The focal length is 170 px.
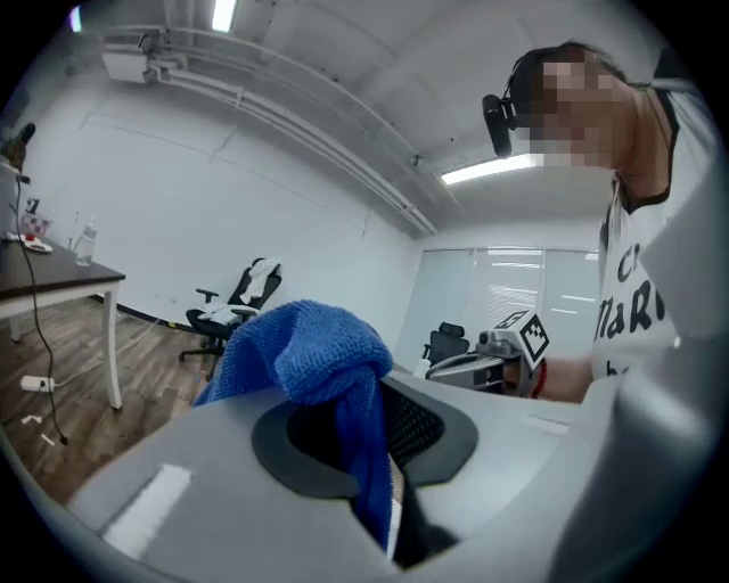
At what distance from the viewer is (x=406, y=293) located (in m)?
3.613

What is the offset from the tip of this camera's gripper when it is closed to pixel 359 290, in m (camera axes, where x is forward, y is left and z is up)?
(2.794, -0.007, -0.006)

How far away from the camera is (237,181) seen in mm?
1650

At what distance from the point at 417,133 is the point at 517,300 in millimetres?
2977

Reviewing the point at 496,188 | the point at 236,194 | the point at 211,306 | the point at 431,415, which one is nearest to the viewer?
the point at 431,415

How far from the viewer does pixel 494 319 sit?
2120mm

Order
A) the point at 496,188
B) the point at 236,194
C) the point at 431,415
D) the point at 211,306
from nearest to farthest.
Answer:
the point at 431,415
the point at 211,306
the point at 236,194
the point at 496,188

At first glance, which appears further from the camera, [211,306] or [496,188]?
[496,188]

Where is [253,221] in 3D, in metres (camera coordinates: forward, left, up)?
(1.847, 1.293, 0.815)

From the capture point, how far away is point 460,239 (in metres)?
2.842

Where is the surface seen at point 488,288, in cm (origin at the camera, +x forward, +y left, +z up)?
(230.9, -202.8, -1.9)

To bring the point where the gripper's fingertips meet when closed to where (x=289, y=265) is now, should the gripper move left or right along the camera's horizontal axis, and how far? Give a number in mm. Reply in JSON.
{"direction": "left", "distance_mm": 924}

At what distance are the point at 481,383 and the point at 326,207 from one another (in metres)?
2.665

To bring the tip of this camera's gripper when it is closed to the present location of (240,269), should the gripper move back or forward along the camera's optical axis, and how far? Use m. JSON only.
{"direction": "forward", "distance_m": 1.723}

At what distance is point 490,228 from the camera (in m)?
2.433

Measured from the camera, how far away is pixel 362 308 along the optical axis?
297.8 centimetres

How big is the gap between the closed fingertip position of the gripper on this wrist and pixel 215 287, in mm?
2294

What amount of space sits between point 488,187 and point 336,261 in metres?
3.153

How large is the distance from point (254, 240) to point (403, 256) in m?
2.750

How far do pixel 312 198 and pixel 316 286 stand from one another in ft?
4.186

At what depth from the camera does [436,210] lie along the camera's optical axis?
3.386 metres

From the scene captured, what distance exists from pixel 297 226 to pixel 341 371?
95.80 inches

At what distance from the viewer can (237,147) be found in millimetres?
1546

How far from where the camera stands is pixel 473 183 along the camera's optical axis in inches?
101.42

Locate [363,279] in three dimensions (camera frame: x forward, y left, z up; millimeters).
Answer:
(2937, -94, 137)

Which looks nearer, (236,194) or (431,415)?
(431,415)

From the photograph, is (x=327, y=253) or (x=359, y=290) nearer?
(x=327, y=253)
